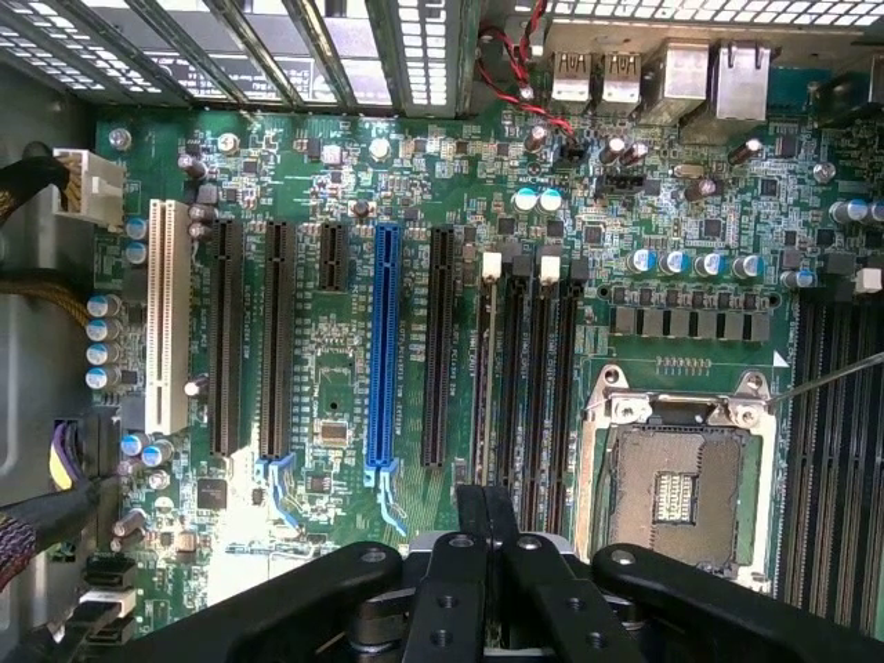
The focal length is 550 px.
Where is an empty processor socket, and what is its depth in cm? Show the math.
Position in the image: (677, 477)
Endpoints: (613, 487), (736, 499)
Apparent size = √((736 − 613)² + (499 − 487)²) = 124 px
True size ≈ 4.9 cm
Distance = focal length × true size ÷ apparent size = 550 × 4.9 ÷ 124 = 21.7 cm
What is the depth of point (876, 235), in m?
0.21
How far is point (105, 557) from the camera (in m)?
0.21
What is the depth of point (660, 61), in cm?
18.3
